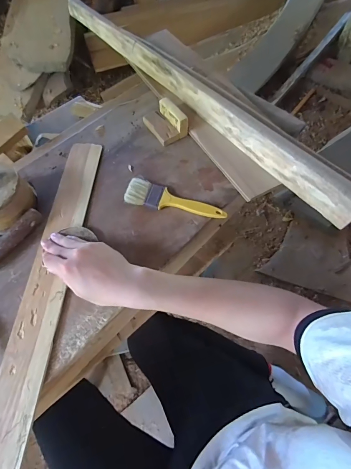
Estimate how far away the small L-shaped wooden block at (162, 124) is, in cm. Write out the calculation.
Edge pixels: (159, 101), (188, 132)
Real size ≈ 8.6 cm
Size in the image = √((188 - 159)² + (132 - 101)²) = 42 px
Focal length ≈ 290 px
Distance = focal length × real size / size in the image = 290 × 8.6 / 42 = 59.4 cm
